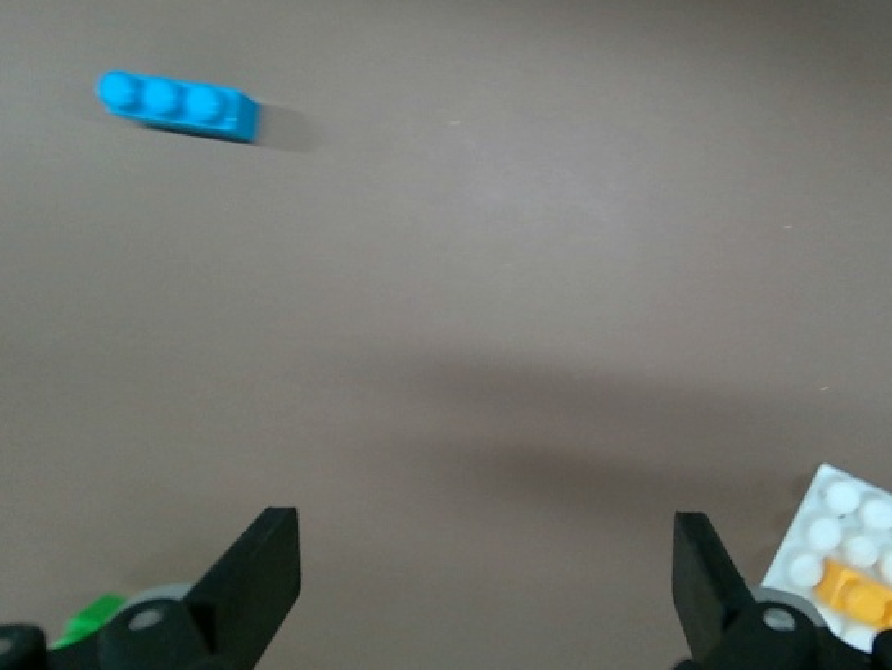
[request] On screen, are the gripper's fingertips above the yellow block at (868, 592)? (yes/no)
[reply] Yes
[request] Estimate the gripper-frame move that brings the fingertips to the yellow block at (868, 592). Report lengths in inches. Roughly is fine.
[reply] Right 10 in; down 8 in; forward 11 in
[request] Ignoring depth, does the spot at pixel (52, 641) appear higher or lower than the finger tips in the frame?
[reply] Lower
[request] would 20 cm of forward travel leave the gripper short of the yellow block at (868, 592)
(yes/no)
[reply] Yes
